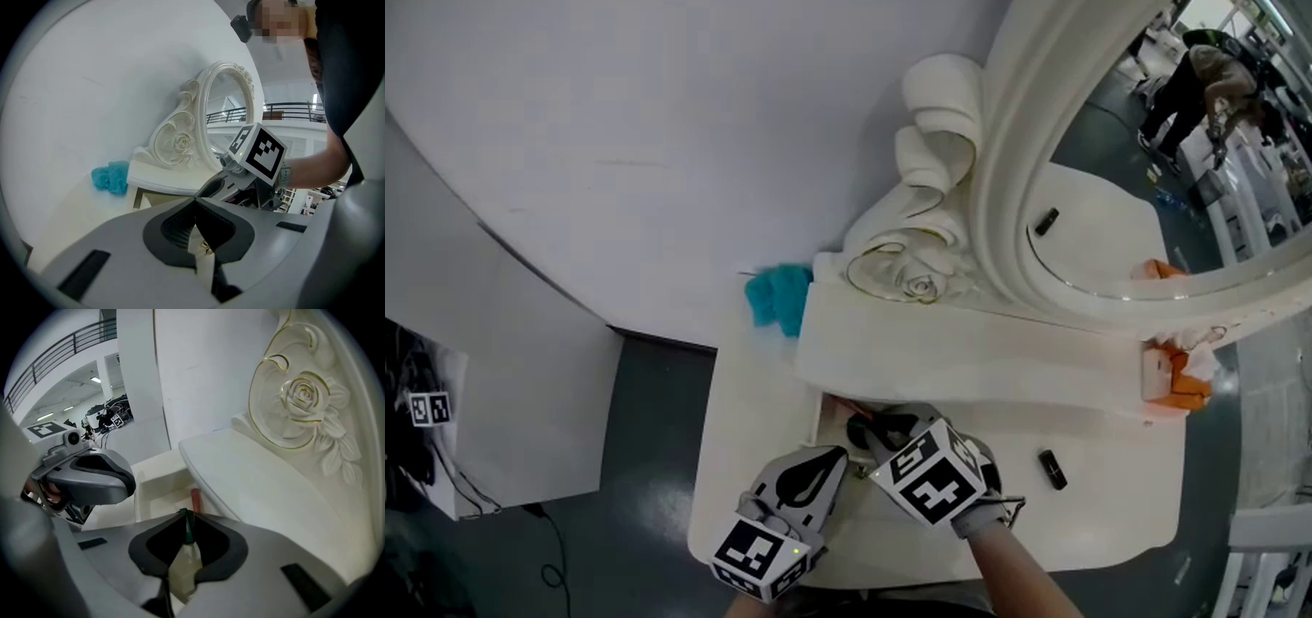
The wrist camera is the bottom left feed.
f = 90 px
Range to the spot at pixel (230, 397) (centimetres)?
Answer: 18.5
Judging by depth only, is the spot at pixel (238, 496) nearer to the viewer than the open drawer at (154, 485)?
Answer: yes
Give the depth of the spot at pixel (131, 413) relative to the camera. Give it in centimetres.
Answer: 65.0
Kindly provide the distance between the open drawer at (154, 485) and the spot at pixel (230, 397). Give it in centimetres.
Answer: 25.0
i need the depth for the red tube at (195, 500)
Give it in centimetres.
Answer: 15.4
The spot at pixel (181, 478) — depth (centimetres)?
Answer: 15.7
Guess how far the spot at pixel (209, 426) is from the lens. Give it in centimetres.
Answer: 29.8
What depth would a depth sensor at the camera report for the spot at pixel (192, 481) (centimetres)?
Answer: 17.4
